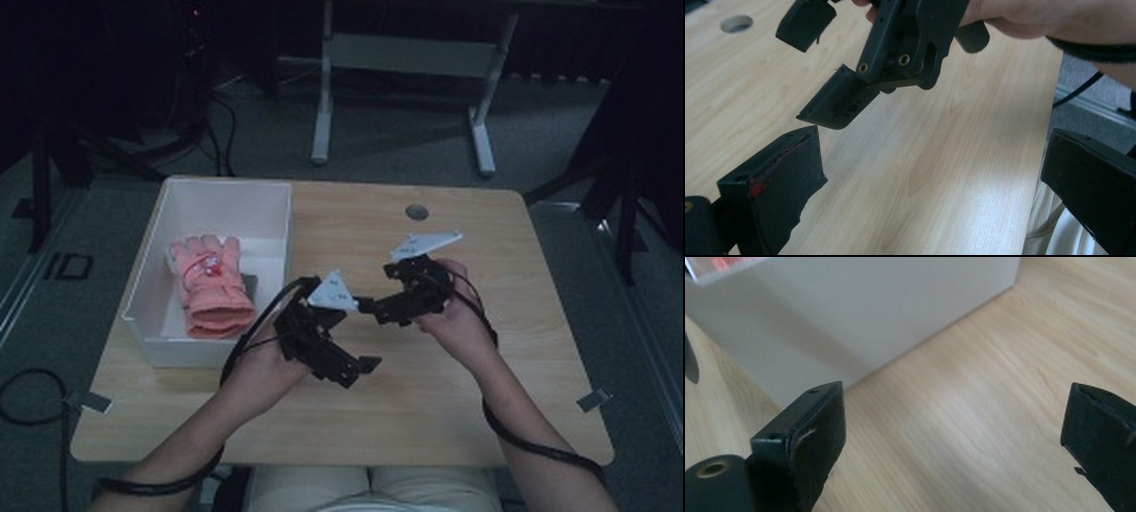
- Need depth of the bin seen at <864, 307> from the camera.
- 219 mm.
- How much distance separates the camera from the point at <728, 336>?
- 173 mm.
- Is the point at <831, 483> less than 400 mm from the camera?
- Yes.
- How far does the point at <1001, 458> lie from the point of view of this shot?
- 227 mm.
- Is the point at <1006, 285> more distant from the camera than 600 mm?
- No.
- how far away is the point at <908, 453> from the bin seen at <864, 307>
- 121 mm.
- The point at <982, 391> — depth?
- 262 mm.
